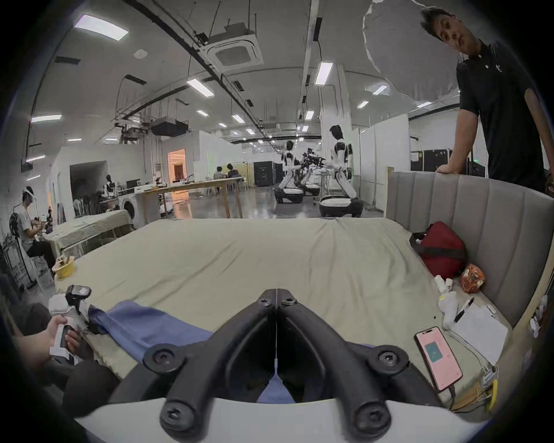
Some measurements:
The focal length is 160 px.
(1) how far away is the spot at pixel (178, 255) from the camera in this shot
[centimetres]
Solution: Around 65.9 centimetres.
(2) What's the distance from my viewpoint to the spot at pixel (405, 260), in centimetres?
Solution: Around 50.0 centimetres.
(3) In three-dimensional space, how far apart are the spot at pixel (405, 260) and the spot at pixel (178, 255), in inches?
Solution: Around 38.2 inches.
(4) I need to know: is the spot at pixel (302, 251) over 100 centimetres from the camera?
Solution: No.
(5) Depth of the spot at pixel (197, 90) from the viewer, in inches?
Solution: Around 127.1 inches.
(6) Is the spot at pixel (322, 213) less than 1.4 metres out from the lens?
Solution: No.
